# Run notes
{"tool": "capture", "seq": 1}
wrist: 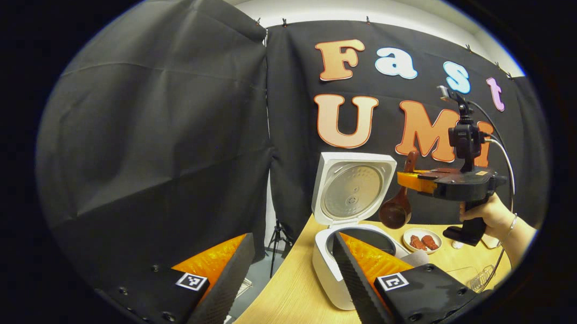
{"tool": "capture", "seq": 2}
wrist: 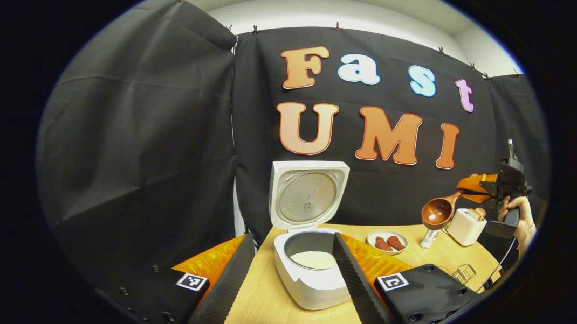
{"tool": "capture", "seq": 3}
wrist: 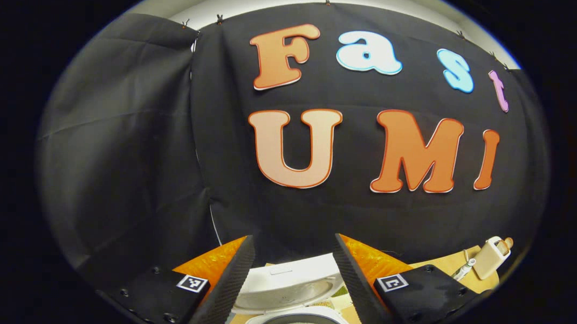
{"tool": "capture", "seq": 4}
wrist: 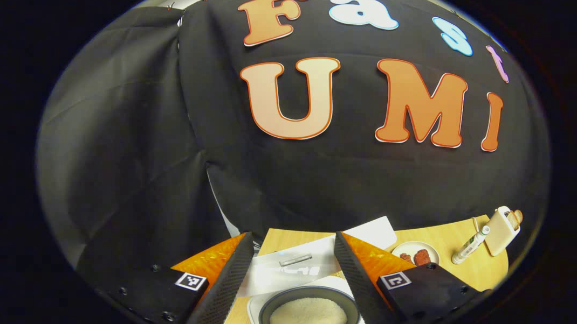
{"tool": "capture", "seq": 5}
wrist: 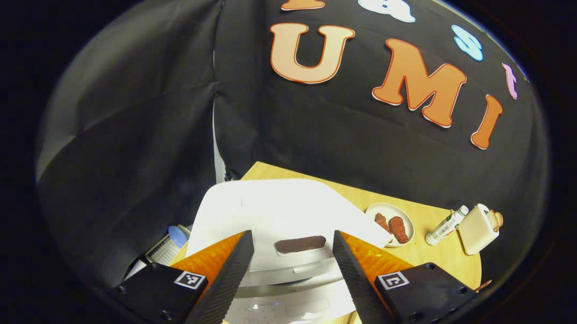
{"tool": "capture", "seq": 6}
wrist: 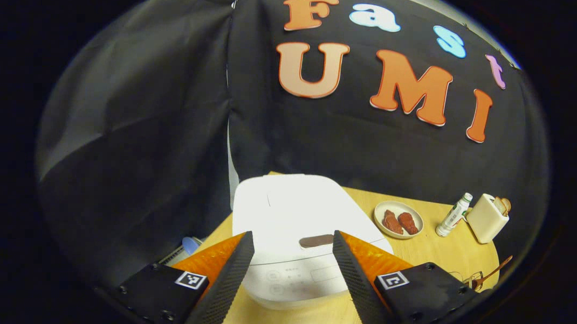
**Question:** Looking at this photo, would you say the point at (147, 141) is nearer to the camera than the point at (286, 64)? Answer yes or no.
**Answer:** yes

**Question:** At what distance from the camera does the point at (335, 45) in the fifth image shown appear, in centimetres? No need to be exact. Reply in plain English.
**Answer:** The camera depth at the point at (335, 45) in the fifth image shown is 47 cm.

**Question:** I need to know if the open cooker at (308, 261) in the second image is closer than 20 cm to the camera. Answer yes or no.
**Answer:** no

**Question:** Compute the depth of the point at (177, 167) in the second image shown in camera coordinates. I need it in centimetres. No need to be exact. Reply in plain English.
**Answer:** The point at (177, 167) in the second image shown is at a depth of 60 cm.

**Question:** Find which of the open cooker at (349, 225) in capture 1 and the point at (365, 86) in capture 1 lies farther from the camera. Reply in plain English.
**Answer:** Of the pair the open cooker at (349, 225) in capture 1 and the point at (365, 86) in capture 1, the one farther out is the point at (365, 86) in capture 1.

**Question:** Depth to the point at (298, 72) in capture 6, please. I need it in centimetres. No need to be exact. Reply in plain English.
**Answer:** Measured from the camera, the point at (298, 72) in capture 6 is 67 cm away.

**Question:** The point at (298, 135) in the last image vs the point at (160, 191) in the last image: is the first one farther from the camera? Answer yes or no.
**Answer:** yes

